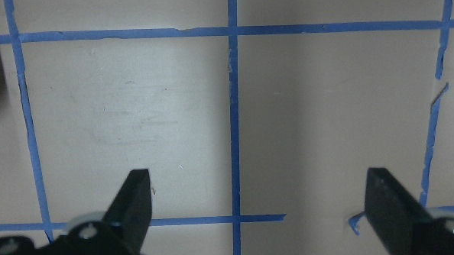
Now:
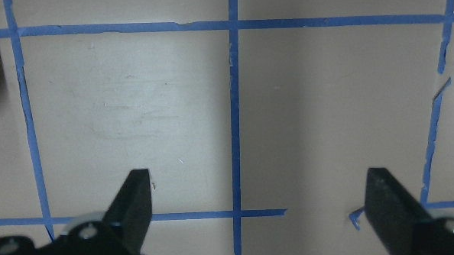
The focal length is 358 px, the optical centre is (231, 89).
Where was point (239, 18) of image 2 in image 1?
[238, 24]
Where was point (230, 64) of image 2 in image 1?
[229, 70]
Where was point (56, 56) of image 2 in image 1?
[57, 62]
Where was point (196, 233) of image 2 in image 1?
[195, 238]
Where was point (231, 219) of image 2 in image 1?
[230, 224]
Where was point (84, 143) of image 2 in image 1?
[84, 149]
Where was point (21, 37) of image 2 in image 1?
[23, 43]
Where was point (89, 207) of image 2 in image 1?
[89, 212]
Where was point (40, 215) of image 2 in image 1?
[40, 221]
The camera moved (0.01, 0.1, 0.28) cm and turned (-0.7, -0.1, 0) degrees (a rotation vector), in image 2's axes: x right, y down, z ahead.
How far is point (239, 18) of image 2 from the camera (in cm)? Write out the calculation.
In image 1: (238, 24)
Lens distortion: small
Without the rotation = (238, 24) rotated by (0.7, 0.1, 0) degrees = (239, 19)
Shift in y = 19 - 18 = 1 px, too small to triangulate
Depth ≈ 38.8 cm
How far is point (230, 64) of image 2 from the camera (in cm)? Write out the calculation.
In image 1: (229, 70)
Lens distortion: small
Without the rotation = (229, 70) rotated by (0.7, 0.1, 0) degrees = (230, 66)
Shift in y = 66 - 64 = 2 px, too small to triangulate
Depth ≈ 40.2 cm
